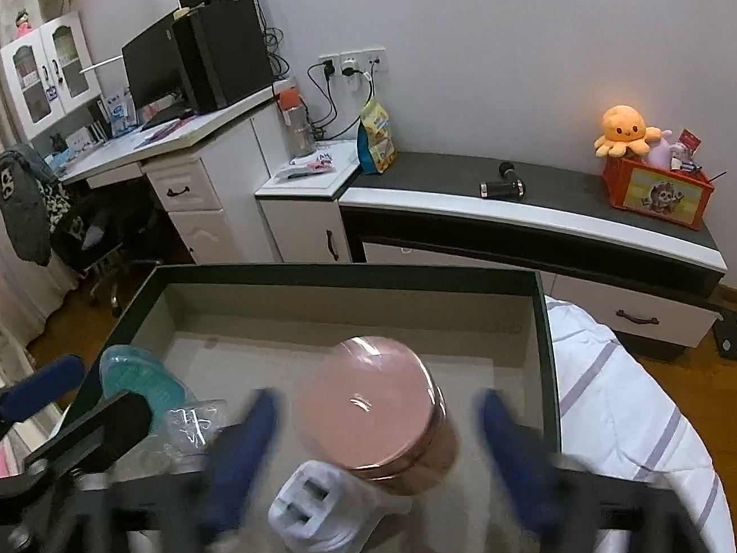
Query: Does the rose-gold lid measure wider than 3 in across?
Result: no
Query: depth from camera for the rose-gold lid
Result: 3.9 in
